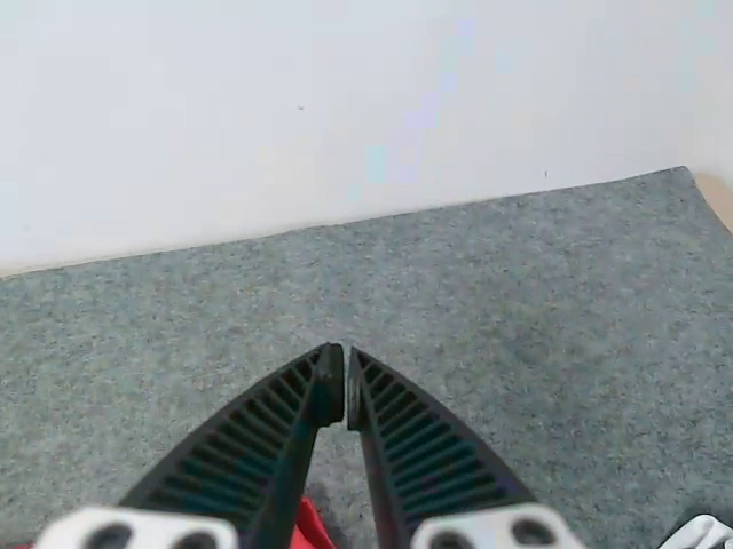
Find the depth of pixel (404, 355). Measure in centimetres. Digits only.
40.9
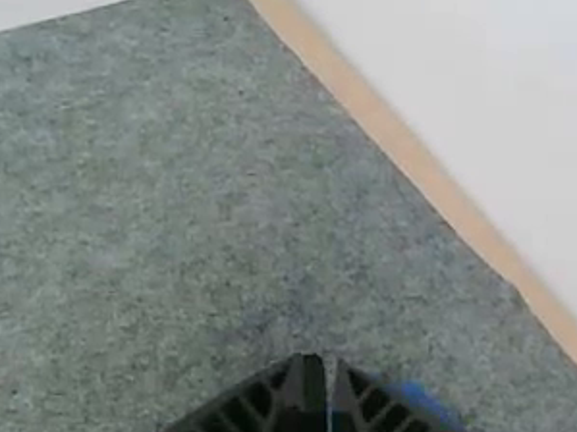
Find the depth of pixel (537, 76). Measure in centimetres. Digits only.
46.2
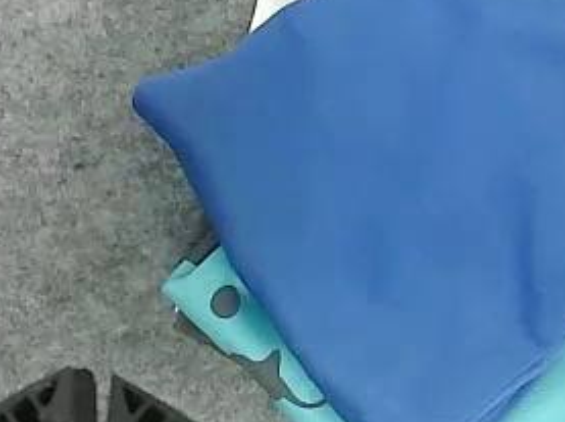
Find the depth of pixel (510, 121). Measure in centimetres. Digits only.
30.2
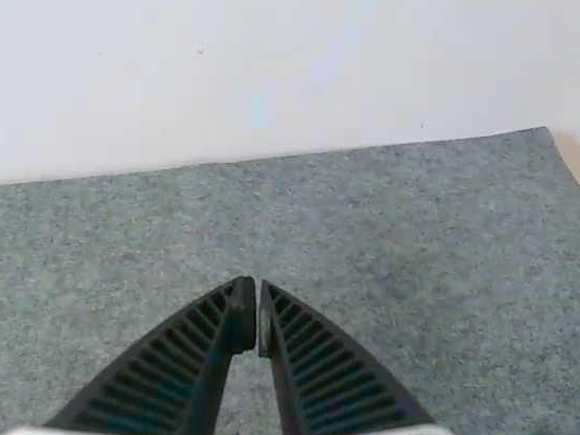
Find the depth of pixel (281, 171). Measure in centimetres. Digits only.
47.9
